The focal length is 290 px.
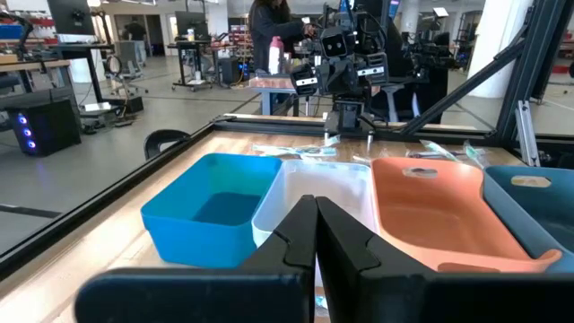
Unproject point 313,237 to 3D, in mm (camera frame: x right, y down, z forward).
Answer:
(6, 18, 73)

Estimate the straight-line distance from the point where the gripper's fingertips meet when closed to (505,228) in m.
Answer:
0.28

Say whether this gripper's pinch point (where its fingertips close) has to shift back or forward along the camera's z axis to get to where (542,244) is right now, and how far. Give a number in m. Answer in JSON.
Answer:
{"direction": "forward", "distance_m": 0.140}

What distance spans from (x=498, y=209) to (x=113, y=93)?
184.62 inches

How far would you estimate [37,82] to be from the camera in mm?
3316

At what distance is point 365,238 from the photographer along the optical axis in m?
0.07

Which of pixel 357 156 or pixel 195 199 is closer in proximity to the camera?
pixel 195 199

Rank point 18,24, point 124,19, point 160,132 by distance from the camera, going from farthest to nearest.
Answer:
point 124,19, point 18,24, point 160,132

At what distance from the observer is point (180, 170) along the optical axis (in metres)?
0.58

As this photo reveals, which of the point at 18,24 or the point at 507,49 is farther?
the point at 18,24

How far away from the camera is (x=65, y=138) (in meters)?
3.00

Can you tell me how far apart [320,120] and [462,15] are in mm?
3917

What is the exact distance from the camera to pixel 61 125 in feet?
9.68

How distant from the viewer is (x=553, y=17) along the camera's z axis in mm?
614

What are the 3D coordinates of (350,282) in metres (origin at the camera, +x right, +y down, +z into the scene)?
(0.014, 0.026, 0.065)

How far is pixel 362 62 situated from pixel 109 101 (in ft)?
13.30

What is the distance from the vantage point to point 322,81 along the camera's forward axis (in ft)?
1.74

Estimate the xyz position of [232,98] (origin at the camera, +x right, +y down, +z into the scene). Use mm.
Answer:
(-869, -1034, 4484)

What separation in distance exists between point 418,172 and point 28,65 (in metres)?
2.71

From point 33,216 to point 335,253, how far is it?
2.52 metres

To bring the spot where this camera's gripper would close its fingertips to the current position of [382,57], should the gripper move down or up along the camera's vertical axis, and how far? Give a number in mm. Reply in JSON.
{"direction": "up", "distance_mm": 211}

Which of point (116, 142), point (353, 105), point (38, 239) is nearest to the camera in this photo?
point (38, 239)

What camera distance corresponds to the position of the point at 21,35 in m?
2.27

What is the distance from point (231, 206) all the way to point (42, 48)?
3041 mm

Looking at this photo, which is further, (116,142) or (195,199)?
(116,142)

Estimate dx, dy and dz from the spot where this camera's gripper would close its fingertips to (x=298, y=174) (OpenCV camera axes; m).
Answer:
(0.004, -0.005, 0.338)

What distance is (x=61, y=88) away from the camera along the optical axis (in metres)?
3.17
